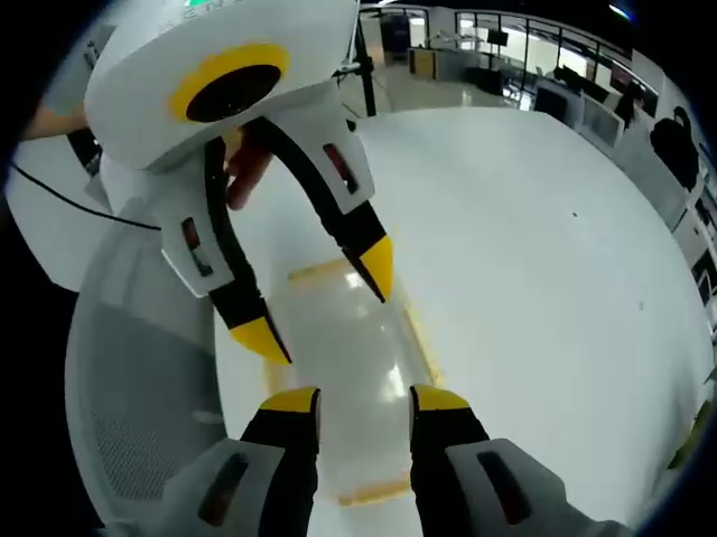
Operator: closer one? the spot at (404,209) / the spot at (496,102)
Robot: The spot at (404,209)
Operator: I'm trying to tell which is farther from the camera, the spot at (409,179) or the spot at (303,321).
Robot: The spot at (409,179)
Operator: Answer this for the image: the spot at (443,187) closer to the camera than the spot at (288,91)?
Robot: No
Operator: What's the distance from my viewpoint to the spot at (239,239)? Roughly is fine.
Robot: 0.33 m
